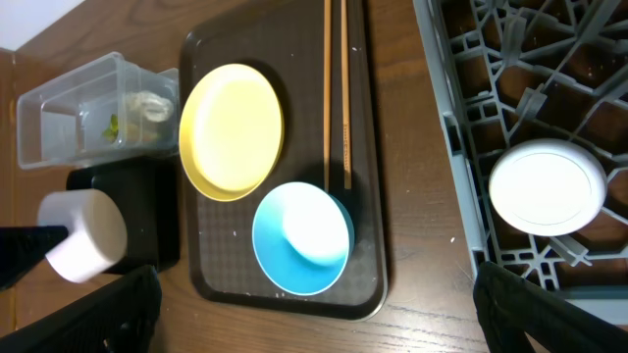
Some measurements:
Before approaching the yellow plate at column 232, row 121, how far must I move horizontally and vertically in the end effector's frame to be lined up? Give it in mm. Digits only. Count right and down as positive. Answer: [-113, 45]
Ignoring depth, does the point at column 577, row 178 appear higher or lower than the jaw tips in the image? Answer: higher
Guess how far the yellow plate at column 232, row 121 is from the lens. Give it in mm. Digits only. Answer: 446
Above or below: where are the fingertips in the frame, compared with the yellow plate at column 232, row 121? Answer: below
